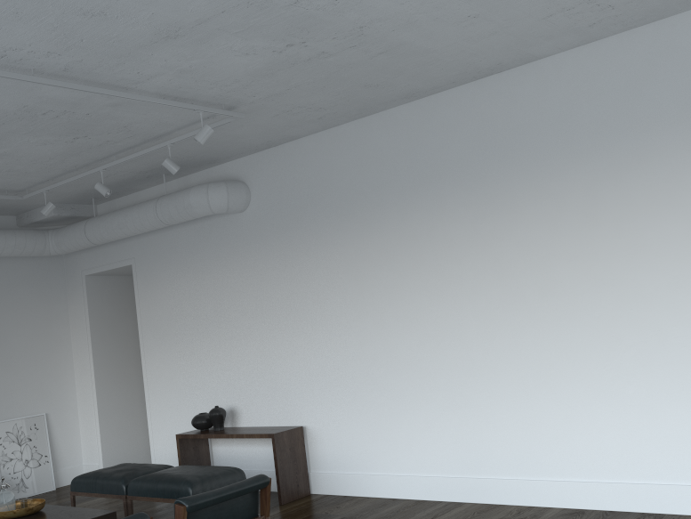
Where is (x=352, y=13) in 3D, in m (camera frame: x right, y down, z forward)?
(0.04, -1.39, 4.46)

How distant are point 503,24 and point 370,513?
3.77 metres

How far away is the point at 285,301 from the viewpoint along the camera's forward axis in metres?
7.37

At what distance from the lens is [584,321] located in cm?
556

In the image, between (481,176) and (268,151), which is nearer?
(481,176)

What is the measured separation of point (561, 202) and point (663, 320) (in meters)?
1.07

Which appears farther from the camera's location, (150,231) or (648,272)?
(150,231)

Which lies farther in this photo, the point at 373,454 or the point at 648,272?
the point at 373,454

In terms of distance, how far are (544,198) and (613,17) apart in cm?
132

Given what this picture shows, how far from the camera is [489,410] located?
6042 millimetres

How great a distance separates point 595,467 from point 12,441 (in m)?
6.43

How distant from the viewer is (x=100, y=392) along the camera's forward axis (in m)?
9.38

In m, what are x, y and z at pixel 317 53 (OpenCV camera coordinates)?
(-0.18, -1.31, 5.04)

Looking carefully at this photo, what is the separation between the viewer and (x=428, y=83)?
599cm

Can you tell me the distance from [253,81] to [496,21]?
5.53 ft

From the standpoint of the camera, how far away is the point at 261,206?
24.7 ft

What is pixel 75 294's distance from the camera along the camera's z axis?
957 cm

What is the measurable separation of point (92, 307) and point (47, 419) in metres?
1.40

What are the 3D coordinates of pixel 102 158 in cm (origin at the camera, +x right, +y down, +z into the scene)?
(-218, -90, 708)

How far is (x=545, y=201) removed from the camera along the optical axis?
573 cm

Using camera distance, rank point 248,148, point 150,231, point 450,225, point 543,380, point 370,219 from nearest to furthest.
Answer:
point 543,380, point 450,225, point 370,219, point 248,148, point 150,231

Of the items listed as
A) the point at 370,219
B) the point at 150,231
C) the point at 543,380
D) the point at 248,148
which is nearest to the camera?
the point at 543,380

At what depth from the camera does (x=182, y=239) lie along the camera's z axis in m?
8.28
